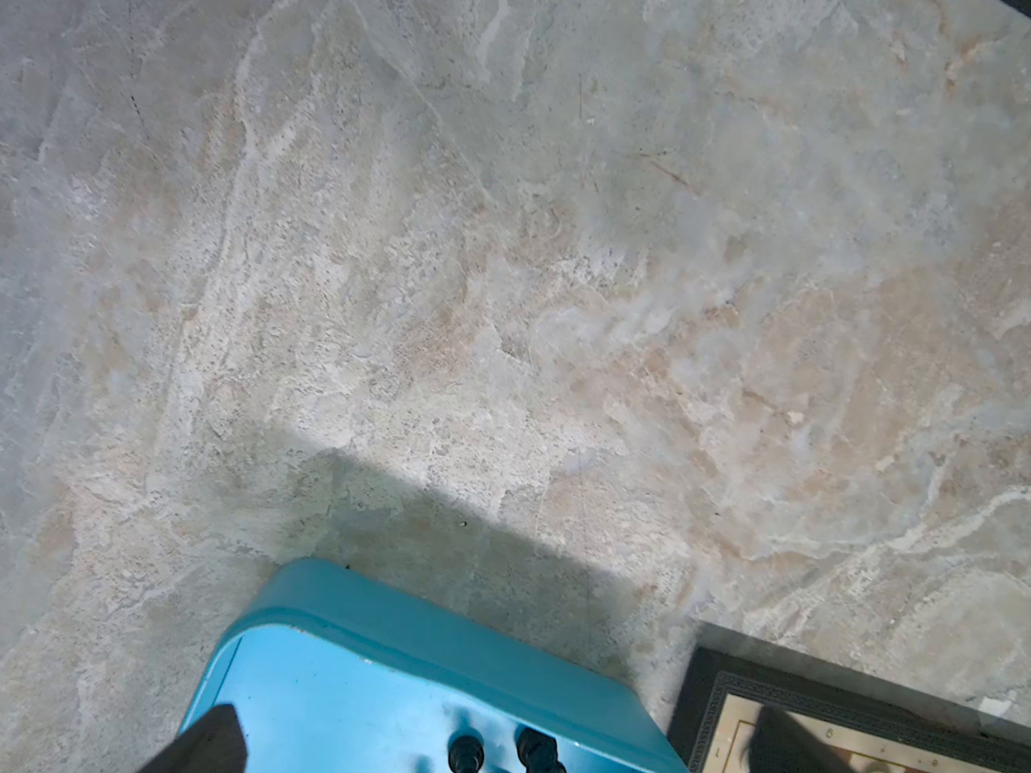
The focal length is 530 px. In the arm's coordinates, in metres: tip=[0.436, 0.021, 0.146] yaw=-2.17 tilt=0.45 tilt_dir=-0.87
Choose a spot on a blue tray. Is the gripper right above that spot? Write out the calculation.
Blue tray: at (446, 636)
Going straight down, the gripper lands at: (449, 541)
Error right in the picture ≈ -0.002 m
Error up in the picture ≈ -0.028 m
Picture right, in the arm's axes = (cos(yaw), sin(yaw)) = (cos(-2.17), sin(-2.17)) = (-0.564, -0.826)
Picture up, in the arm's axes = (-sin(yaw), cos(yaw)) = (0.826, -0.564)
Move = error right · picture right + error up · picture up = -0.002 · (-0.564, -0.826) + (-0.028) · (0.826, -0.564) = (-0.022, 0.017) m
Target = tip + move = (0.436, 0.021) + (-0.022, 0.017) = (0.414, 0.038) m
Length of the move = √((-0.022)² + 0.017²) = 0.028 m
Lined up (within 0.02 m)? 0.028 ≥ 0.02, so no
